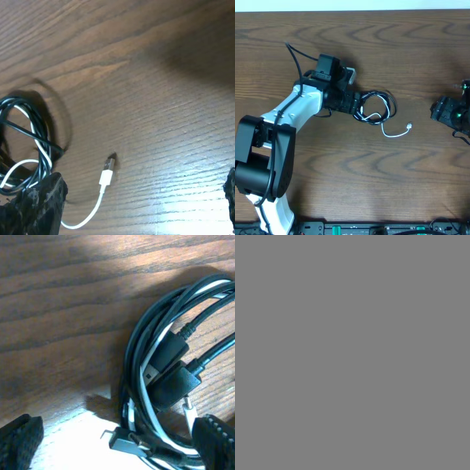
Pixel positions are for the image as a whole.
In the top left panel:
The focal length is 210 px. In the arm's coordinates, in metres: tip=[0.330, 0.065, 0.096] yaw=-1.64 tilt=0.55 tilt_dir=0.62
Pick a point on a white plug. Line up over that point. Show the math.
White plug: at (108, 171)
Spot straight below the gripper: (183, 152)
Offset right in the picture ≈ -0.076 m
Offset up in the picture ≈ -0.024 m
Picture right, in the arm's axes = (cos(yaw), sin(yaw)) = (cos(-1.64), sin(-1.64)) = (-0.069, -0.998)
Picture up, in the arm's axes = (-sin(yaw), cos(yaw)) = (0.998, -0.069)
Move = offset right * picture right + offset up * picture up = -0.076 * (-0.069, -0.998) + (-0.024) * (0.998, -0.069) = (-0.019, 0.078) m
Goal = tip + move = (0.330, 0.065) + (-0.019, 0.078) = (0.311, 0.143) m
Distance to move = sqrt((-0.019)^2 + 0.078^2) = 0.080 m
Lined up already (within 0.02 m)? 0.080 >= 0.02, so no
